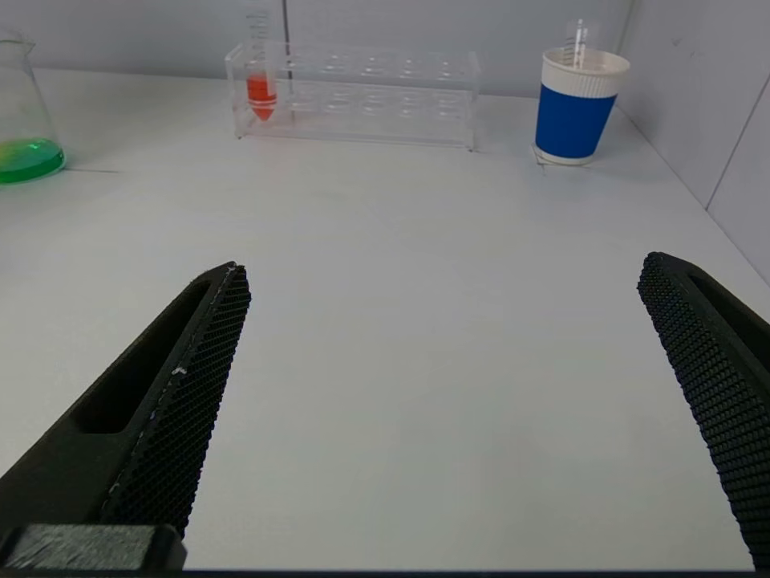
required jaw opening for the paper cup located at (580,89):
6.3 cm.
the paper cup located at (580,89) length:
10.7 cm.
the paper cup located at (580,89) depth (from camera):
44.9 cm.
